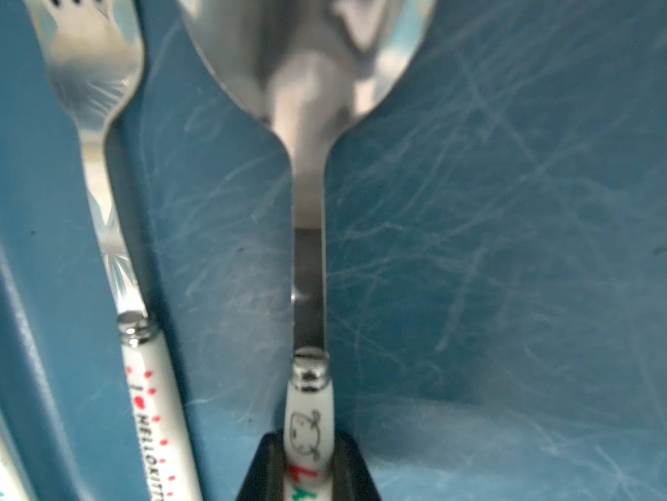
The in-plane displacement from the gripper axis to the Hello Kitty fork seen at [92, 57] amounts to 4 centimeters left and 9 centimeters up.
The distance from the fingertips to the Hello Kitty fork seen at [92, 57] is 10 centimeters.
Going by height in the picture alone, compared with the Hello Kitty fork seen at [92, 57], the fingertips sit lower.
